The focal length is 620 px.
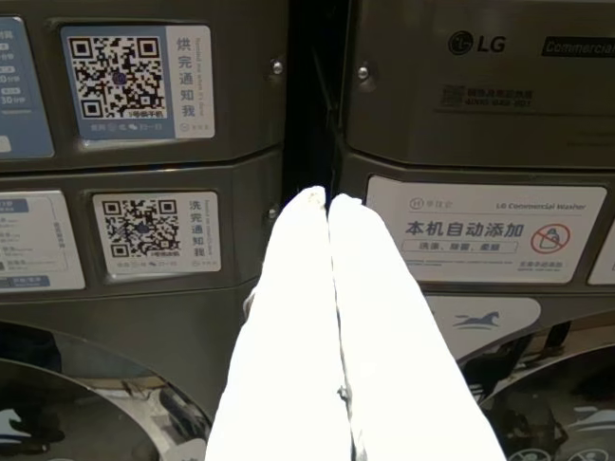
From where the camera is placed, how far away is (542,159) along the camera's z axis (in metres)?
0.492

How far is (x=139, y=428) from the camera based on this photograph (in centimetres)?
68.6

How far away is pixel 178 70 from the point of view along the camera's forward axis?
433 millimetres

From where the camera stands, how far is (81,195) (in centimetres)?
47.9

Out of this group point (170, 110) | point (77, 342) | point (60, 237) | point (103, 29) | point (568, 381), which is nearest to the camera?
point (103, 29)

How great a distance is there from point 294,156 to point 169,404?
312mm

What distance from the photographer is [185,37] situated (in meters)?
0.420

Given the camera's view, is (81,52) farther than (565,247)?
No

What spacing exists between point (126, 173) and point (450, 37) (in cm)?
25.4

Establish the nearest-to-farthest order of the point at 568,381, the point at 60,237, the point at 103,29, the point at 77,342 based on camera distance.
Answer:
the point at 103,29 → the point at 60,237 → the point at 77,342 → the point at 568,381

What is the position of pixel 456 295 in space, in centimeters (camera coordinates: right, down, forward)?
(13.4, 6.0, 57.7)

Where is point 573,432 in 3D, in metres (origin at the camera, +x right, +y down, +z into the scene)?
(0.315, 0.241, 0.752)

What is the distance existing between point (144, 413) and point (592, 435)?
1.745 feet

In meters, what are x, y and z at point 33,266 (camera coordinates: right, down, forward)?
(-0.234, 0.030, 0.514)

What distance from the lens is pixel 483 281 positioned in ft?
1.866

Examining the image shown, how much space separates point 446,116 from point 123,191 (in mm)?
253

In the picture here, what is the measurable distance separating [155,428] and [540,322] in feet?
1.382

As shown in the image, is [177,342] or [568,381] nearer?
[177,342]

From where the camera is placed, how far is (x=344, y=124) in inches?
19.71

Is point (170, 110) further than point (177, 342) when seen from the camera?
No

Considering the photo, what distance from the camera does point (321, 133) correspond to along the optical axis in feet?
1.745

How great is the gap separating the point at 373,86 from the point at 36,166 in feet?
0.845

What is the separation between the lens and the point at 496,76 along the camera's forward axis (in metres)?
0.447
